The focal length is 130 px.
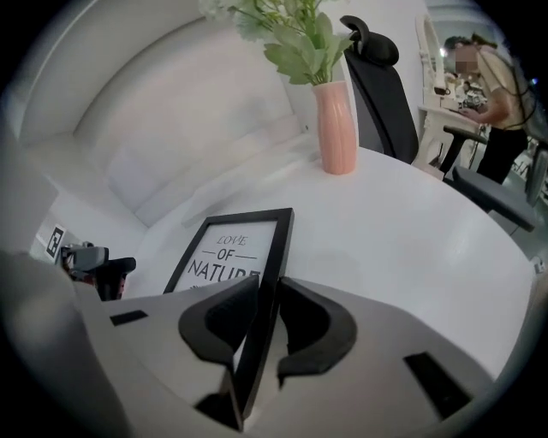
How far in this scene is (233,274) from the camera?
0.437ft

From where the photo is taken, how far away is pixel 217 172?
1.275 feet

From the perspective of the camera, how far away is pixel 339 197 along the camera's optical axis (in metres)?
0.157

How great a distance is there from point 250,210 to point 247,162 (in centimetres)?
21.4

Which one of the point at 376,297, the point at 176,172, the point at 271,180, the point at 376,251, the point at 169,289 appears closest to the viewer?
the point at 376,297

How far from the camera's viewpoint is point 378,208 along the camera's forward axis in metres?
0.124

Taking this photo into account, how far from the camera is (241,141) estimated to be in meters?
0.361

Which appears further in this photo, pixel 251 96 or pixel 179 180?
pixel 179 180

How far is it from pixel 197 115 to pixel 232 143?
0.447ft

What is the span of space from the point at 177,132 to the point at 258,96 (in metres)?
0.264

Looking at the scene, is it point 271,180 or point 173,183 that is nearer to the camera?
point 271,180

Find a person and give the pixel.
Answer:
(491,86)

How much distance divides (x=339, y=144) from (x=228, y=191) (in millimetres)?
221

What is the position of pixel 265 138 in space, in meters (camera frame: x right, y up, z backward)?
(-0.024, 0.244, -0.369)

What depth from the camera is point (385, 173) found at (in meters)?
0.154

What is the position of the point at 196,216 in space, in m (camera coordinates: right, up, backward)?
(-0.156, -0.002, -0.243)

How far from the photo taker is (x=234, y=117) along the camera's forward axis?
1.068 feet

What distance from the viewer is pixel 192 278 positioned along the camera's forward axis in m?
0.138
